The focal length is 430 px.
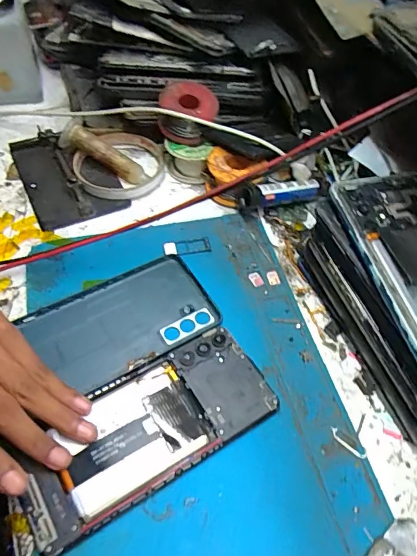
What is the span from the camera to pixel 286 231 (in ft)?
1.250

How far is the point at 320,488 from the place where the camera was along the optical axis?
253mm

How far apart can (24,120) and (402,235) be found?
1.279 feet

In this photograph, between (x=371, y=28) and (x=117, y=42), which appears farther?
(x=117, y=42)

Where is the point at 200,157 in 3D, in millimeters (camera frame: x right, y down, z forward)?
(-7, -110, 395)

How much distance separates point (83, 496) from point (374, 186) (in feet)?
0.893

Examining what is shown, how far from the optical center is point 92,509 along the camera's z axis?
9.21 inches

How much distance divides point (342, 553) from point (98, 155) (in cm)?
36.5

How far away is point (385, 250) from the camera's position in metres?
0.268

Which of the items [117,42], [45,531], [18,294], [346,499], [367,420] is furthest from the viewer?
[117,42]

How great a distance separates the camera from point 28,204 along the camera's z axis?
388 mm

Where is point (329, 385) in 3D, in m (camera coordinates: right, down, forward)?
(0.085, 0.076, 0.294)

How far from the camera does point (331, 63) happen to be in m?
0.409

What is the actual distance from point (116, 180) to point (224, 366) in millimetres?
223

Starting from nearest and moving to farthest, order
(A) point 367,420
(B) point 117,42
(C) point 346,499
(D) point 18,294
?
(C) point 346,499
(A) point 367,420
(D) point 18,294
(B) point 117,42

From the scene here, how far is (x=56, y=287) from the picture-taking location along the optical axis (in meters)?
0.332

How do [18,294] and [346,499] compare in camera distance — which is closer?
[346,499]

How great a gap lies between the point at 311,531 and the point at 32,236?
302mm

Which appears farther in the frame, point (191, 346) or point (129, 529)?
point (191, 346)

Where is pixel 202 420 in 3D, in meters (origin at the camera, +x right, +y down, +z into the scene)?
(-0.003, 0.090, 0.267)

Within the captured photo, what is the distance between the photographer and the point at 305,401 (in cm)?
28.5

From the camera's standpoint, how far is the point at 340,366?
0.303 metres

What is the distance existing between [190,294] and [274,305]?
0.066 meters
